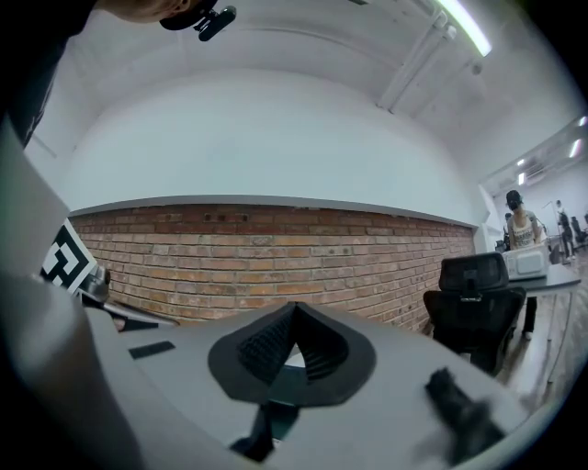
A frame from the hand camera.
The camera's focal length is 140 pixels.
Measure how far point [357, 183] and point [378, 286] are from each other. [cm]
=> 61.5 centimetres
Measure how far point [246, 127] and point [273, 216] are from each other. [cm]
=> 56.8 centimetres
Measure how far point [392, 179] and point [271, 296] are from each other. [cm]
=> 102.5 centimetres
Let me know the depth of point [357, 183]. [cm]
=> 70.4 centimetres
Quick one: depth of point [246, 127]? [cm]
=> 67.4 centimetres
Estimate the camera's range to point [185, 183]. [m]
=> 0.525 metres
